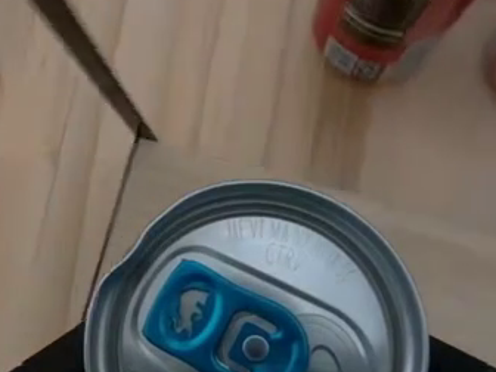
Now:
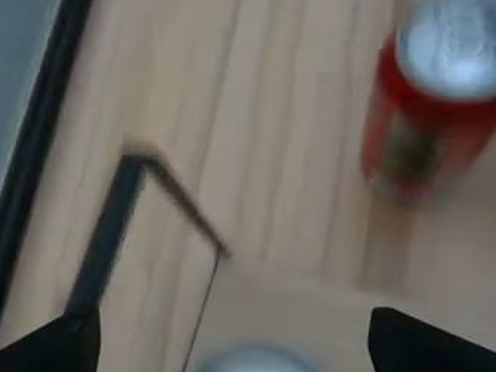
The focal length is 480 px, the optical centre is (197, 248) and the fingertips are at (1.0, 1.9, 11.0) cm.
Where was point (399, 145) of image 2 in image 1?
out of view
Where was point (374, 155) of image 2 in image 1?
[330, 17]
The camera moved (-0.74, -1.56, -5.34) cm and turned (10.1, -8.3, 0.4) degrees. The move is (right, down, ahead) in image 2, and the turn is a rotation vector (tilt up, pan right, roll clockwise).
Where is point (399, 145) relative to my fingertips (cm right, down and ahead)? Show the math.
In image 1: out of view, so can't triangulate
Depth by eye ~ 23.9 cm
Right of the camera = (x - centre x) * depth / focal length = (399 - 197) * 23.9 / 480 = 10.1 cm
Down from the camera = (y - centre y) * depth / focal length = (145 - 248) * 23.9 / 480 = -5.1 cm
Offset = (right, down, depth) - fingertips = (10.1, -5.1, 23.9) - (1.0, 1.9, 11.0) = (9.1, -7.0, 12.9) cm
Between the fingers? no
